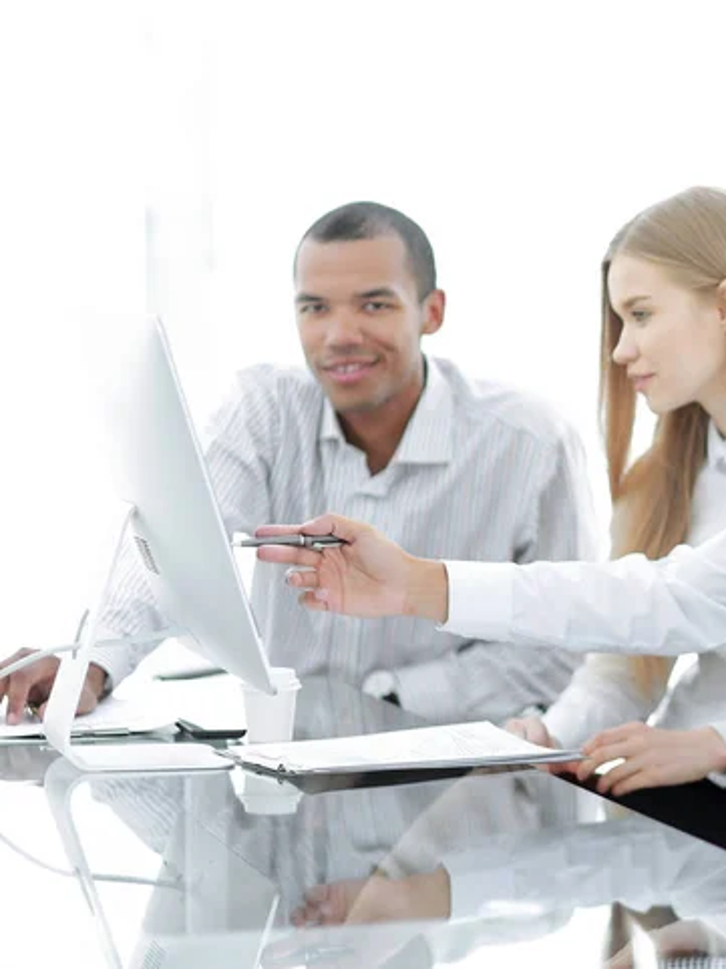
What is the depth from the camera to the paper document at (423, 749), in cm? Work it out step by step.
Edge pixels: (241, 765), (562, 749)
Actual span parallel to the image plane: about 34.4 cm
Span in pixels = sqrt((562 - 241)^2 + (765 - 749)^2) = 321 px
Focal length: about 3230 px
Distance = focal length * actual span / span in pixels = 3230 * 34.4 / 321 = 346.1 cm
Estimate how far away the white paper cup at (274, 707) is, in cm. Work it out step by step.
Edge pixels: (271, 667), (271, 743)
Actual span parallel to the image plane: about 8.3 cm
Span in pixels = 743 - 667 = 76 px
Distance = focal length * actual span / span in pixels = 3230 * 8.3 / 76 = 352.8 cm
